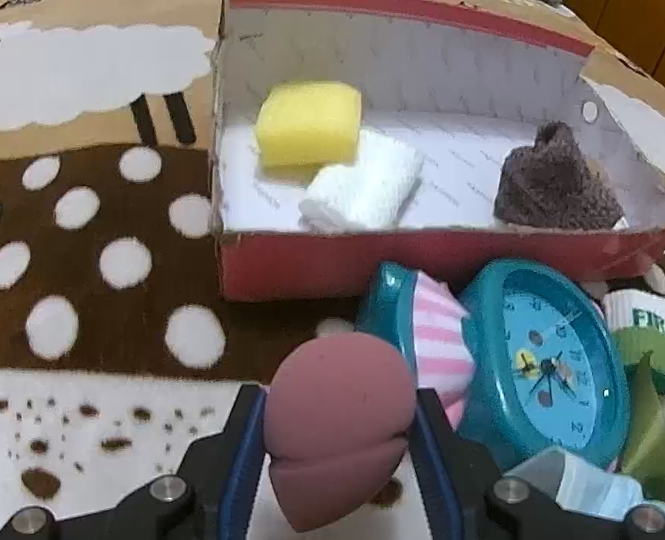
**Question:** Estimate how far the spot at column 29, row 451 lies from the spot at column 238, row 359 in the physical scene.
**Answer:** ~9.7 centimeters.

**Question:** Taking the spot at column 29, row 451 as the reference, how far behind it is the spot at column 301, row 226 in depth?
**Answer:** ~9.5 centimeters.

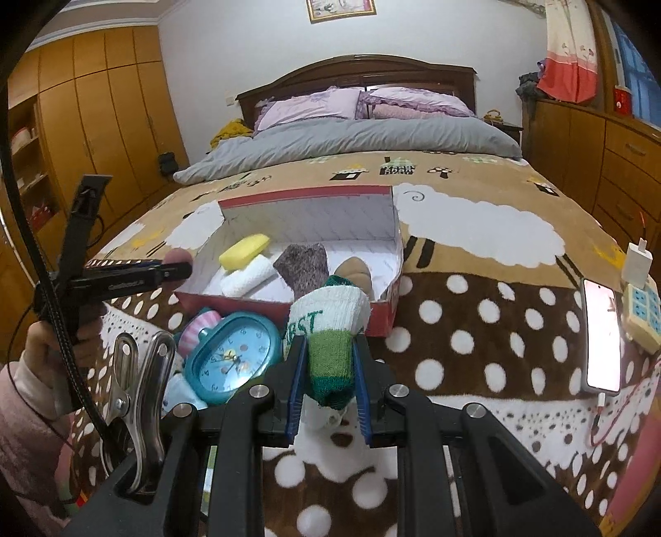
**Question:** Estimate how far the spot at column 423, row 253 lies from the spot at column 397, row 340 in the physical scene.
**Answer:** ~13.7 centimeters.

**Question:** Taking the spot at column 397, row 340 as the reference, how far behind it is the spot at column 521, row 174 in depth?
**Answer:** ~33.7 centimeters.

